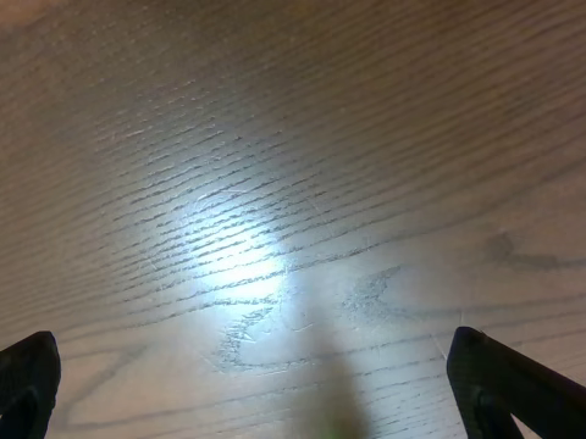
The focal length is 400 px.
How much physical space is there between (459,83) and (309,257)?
0.362 feet

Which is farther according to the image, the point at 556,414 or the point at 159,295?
the point at 159,295

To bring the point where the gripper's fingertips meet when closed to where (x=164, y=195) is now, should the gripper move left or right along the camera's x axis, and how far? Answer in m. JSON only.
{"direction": "left", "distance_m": 0.056}

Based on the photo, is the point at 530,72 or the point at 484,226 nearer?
the point at 530,72

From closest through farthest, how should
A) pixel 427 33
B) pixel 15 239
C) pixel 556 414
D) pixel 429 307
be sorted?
pixel 556 414 → pixel 427 33 → pixel 15 239 → pixel 429 307

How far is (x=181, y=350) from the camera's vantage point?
0.798 feet

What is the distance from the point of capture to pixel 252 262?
0.218 m

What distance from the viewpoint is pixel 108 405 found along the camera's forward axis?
26.1 cm

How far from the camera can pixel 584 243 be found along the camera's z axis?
0.742 ft

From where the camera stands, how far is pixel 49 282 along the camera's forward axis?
216 mm

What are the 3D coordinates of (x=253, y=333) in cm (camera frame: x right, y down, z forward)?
(-2.5, 6.9, 24.0)

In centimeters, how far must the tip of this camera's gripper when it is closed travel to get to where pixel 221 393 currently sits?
18.9

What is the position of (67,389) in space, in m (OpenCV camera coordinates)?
(-0.153, 0.116, 0.253)

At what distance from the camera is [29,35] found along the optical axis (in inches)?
6.34

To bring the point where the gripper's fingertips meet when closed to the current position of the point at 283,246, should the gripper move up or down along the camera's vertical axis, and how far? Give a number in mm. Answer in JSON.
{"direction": "up", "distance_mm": 20}

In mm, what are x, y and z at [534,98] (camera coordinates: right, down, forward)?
(108, -55, 190)

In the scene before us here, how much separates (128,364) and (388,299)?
168 millimetres

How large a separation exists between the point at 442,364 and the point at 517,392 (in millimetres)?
201

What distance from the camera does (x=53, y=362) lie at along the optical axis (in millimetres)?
89

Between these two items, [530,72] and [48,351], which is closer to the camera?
[48,351]

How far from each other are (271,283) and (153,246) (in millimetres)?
69

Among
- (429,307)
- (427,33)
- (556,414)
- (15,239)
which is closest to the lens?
(556,414)

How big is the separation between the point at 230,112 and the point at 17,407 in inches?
5.54

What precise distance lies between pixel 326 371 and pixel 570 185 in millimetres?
169

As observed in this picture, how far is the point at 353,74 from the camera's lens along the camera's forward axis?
17.9cm

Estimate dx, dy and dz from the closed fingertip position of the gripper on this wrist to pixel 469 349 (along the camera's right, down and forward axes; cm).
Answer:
(4.9, -0.6, -0.2)

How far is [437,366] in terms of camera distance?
26.0cm
